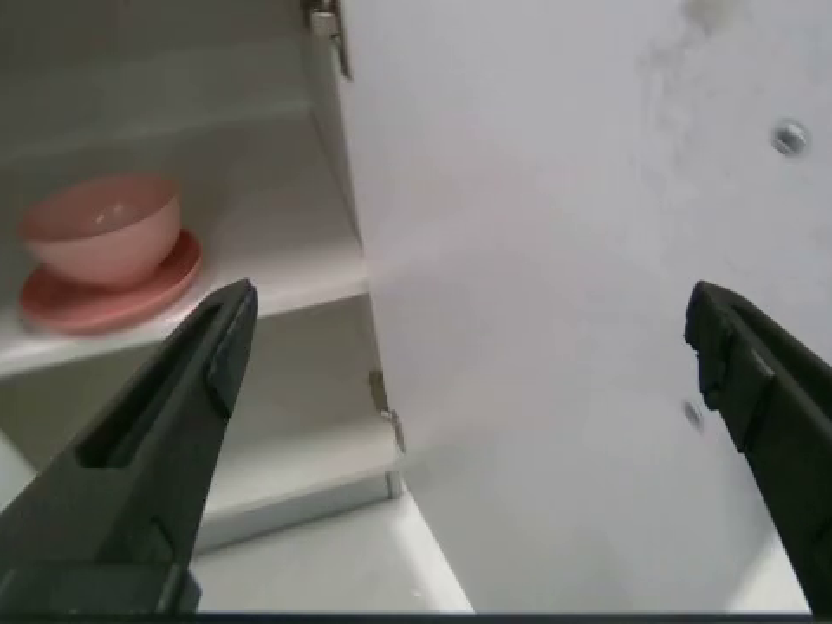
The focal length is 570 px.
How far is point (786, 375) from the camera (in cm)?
9.1
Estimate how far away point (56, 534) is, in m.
0.07
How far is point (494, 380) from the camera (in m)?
0.34
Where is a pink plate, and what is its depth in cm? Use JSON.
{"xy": [70, 309], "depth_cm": 51.1}
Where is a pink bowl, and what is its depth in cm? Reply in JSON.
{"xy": [75, 226], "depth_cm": 56.7}
